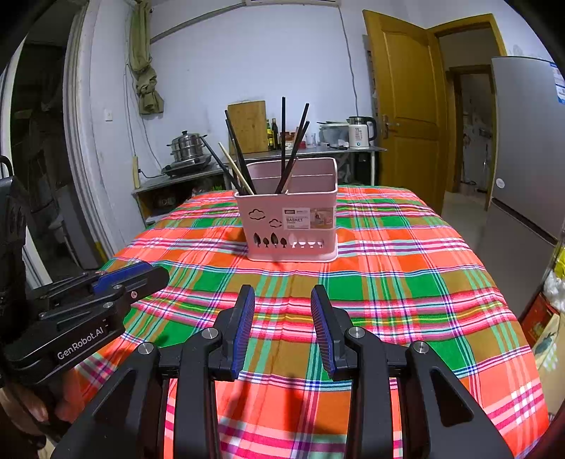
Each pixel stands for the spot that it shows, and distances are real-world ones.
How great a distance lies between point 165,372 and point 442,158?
2283 millimetres

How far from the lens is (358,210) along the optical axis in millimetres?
459

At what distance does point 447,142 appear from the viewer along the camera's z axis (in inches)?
57.07

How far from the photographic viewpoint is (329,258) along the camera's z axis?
0.329 meters

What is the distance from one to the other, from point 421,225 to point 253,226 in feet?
1.077

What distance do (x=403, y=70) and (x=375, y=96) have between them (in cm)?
37.4

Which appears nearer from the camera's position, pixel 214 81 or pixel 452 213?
pixel 214 81

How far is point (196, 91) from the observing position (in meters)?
1.438

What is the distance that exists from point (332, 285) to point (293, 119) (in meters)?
1.715

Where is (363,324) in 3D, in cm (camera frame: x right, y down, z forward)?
(9.1, 9.6, 21.4)

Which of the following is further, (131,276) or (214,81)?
(214,81)

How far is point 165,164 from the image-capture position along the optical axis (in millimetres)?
1690

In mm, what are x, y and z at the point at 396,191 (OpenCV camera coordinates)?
(358, -141, 598)

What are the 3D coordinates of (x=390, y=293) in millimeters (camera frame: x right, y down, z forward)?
(138, 72, 245)

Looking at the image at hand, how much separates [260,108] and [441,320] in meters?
1.790

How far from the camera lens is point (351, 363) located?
64 millimetres

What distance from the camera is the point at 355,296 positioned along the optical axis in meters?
0.253

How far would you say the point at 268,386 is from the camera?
165 millimetres

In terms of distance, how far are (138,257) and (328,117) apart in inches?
70.71

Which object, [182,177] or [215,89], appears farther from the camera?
[215,89]

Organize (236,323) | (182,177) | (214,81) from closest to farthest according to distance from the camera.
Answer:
(236,323) < (182,177) < (214,81)

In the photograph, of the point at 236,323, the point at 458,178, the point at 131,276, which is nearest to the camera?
the point at 236,323

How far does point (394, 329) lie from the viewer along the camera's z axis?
198mm
